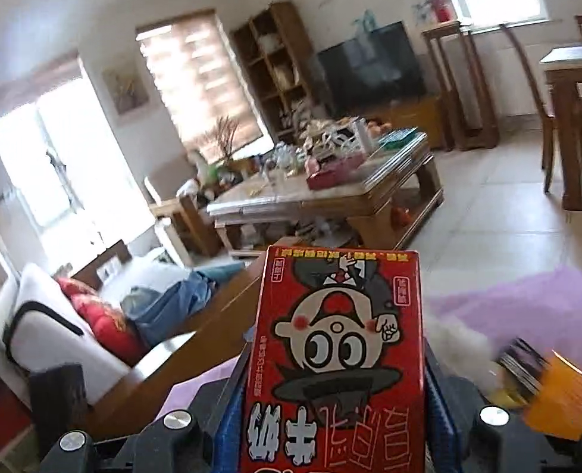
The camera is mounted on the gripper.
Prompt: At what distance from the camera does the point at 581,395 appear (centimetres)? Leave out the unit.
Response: 18

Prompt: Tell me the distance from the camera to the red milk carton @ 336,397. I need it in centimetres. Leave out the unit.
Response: 9

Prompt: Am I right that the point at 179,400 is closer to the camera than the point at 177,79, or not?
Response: yep

